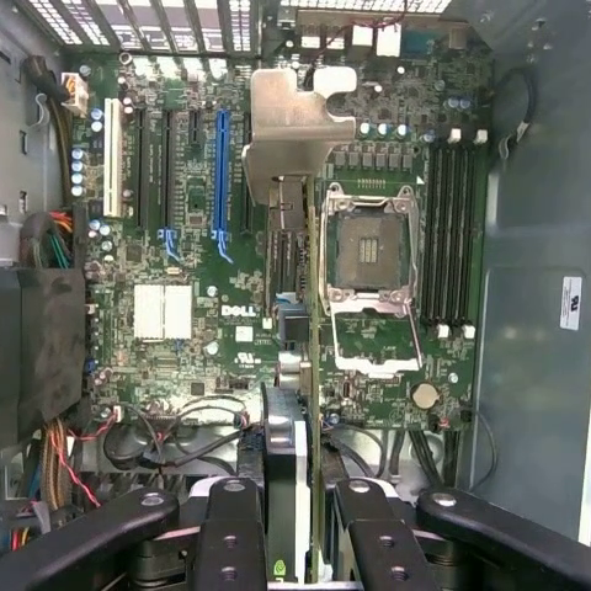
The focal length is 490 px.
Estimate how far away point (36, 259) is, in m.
0.306
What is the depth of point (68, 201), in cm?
36.8
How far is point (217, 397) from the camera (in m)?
0.385
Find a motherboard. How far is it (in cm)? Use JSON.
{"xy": [180, 307], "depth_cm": 37.3}
